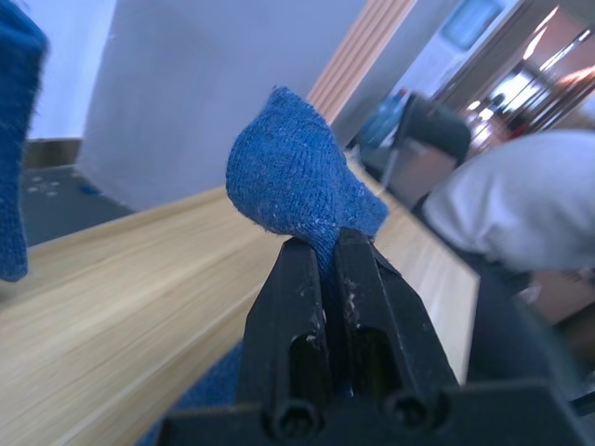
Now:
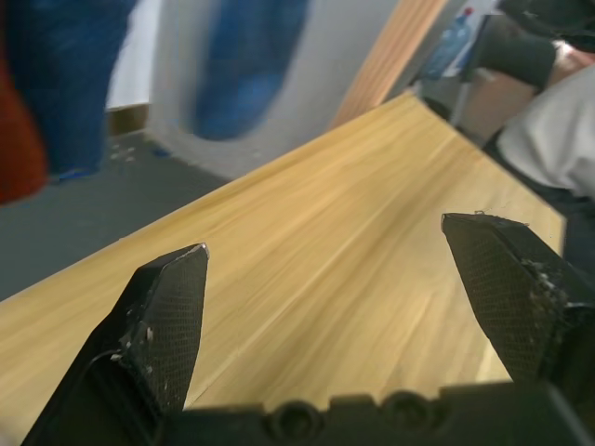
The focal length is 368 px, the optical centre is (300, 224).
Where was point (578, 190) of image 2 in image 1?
[492, 254]
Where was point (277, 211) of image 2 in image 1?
[181, 249]
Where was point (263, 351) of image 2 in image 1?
[135, 407]
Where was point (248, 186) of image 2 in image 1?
[153, 221]
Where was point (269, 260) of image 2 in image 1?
[162, 301]
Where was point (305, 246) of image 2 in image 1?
[207, 289]
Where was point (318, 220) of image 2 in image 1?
[227, 263]
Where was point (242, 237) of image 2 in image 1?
[134, 274]
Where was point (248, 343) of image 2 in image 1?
[118, 396]
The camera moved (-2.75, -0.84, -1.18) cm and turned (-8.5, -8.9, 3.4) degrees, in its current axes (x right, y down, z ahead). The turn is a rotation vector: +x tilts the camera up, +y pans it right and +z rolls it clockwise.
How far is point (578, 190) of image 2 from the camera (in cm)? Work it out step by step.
Match in image 1: (492, 254)
Lens distortion: small
Corrected for the turn = (492, 254) rotated by (8.5, 8.9, -3.4) degrees = (572, 185)
Shift in x = 572 - 578 = -6 px, too small to triangulate
Estimated depth ≈ 85.9 cm
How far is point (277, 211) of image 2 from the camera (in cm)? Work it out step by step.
Match in image 1: (181, 249)
Lens distortion: small
Corrected for the turn = (181, 249) rotated by (8.5, 8.9, -3.4) degrees = (242, 199)
Shift in x = 242 - 277 = -35 px
Pixels from centre = 242 - 300 = -58 px
Depth = (focal length · move right - pixels from centre · move ahead) / shift = (368 · (-2.75) - (-58) · (-1.18)) / (-35) = (-1012 - 68.44) / (-35) = -1080.44 / (-35) = 30.9 cm
